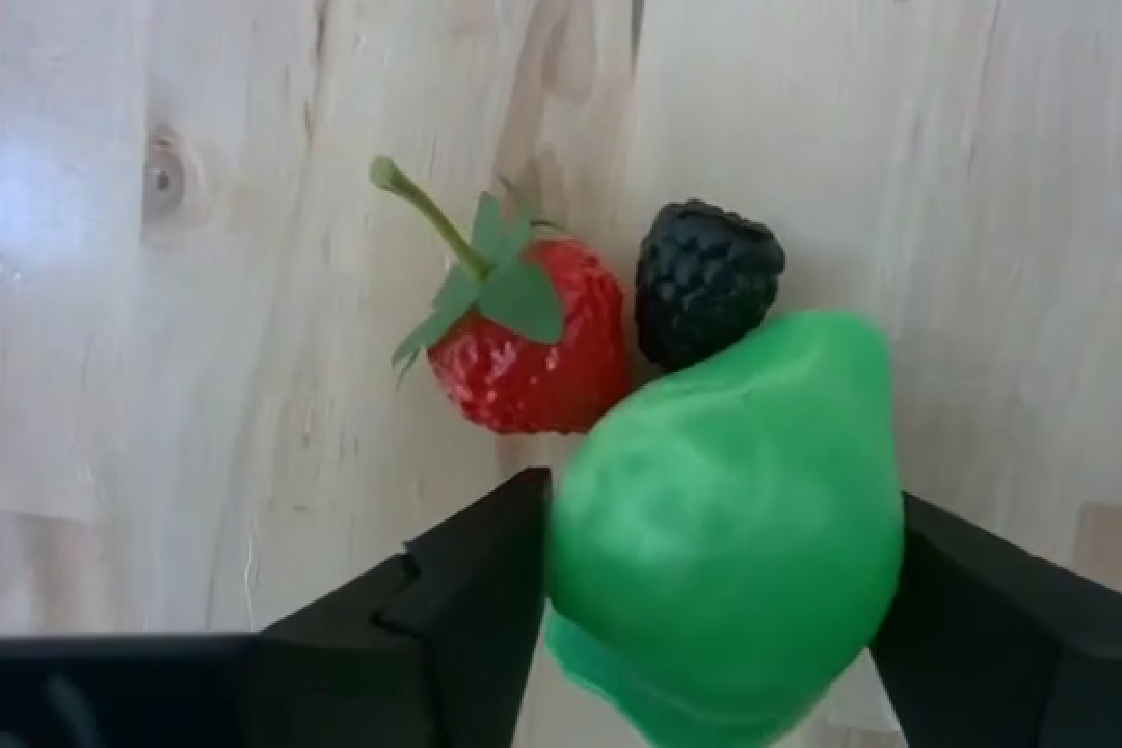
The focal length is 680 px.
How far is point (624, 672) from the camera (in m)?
0.09
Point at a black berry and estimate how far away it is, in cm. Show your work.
Position in the image: (705, 275)
Edge pixels: (636, 271), (766, 314)
Size in pixels = sqrt((766 - 636)**2 + (314 - 271)**2) = 137 px
True size ~ 2.1 cm
Distance from the camera = focal length * true size / size in pixels = 680 * 2.1 / 137 = 10.4 cm
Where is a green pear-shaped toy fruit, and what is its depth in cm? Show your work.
Position in the image: (722, 518)
Edge pixels: (551, 529), (902, 529)
Size in pixels = 902 - 551 = 351 px
True size ~ 4.4 cm
Distance from the camera = focal length * true size / size in pixels = 680 * 4.4 / 351 = 8.5 cm
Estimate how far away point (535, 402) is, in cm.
10.4
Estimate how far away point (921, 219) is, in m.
0.12
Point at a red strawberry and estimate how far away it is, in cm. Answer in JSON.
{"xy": [516, 356], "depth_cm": 10.1}
